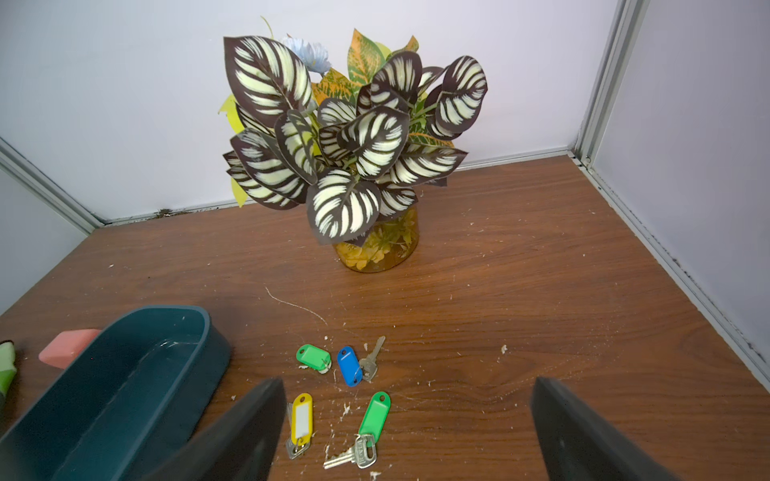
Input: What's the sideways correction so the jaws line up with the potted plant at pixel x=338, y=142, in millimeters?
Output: 48 mm to the left
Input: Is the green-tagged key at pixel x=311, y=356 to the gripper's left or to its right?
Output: Left
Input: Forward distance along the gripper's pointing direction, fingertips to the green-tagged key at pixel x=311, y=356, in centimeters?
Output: Around 18.4 cm
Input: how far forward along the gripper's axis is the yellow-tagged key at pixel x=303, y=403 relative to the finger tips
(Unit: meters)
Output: Around 0.137 m
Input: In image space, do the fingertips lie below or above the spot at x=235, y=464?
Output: Above
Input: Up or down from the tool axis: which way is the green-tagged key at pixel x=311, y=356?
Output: Down
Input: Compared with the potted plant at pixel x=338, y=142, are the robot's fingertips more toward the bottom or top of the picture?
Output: Bottom
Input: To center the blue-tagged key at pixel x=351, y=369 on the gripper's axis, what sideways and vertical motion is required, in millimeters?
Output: 59 mm to the left, 187 mm down
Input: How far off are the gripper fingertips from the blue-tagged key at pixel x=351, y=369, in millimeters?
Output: Around 256 mm
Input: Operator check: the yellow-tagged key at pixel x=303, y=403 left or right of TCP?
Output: Left
